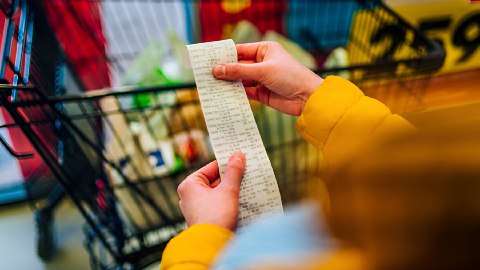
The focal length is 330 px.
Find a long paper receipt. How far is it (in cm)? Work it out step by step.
Pixel: (234, 130)
Edges: (204, 43), (264, 214)
Apparent size = √((264 - 204)² + (214 - 43)²) = 181 px
True size ≈ 24.5 cm
Distance = focal length × true size / apparent size = 330 × 24.5 / 181 = 44.7 cm
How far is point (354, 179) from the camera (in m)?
0.213
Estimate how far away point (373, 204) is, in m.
0.209
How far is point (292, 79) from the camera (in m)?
0.482
